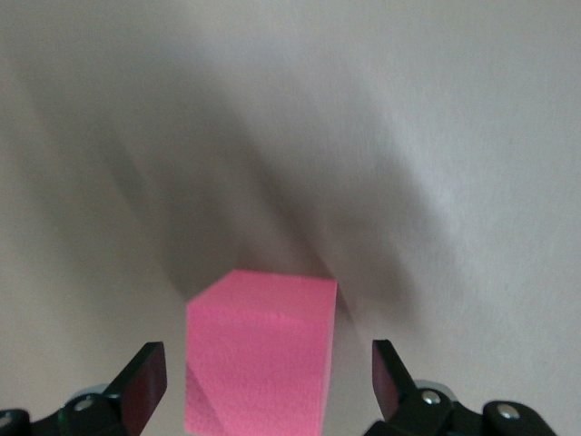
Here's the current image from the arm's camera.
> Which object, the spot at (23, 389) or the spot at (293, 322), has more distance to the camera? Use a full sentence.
Looking at the spot at (23, 389) and the spot at (293, 322), the one further back is the spot at (23, 389).
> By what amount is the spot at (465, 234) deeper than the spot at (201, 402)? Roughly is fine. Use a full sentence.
The depth of the spot at (465, 234) minus the depth of the spot at (201, 402) comes out to 3 cm.
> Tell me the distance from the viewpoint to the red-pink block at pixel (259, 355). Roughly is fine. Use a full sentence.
The scene depth at the red-pink block at pixel (259, 355) is 14 cm.
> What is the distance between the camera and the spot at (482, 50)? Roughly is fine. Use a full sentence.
Looking through the camera, the spot at (482, 50) is about 17 cm away.
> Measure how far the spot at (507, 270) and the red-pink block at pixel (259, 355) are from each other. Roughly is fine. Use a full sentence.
From the spot at (507, 270) to the red-pink block at pixel (259, 355) it is 13 cm.
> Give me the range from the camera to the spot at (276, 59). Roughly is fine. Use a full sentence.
Looking through the camera, the spot at (276, 59) is about 19 cm away.
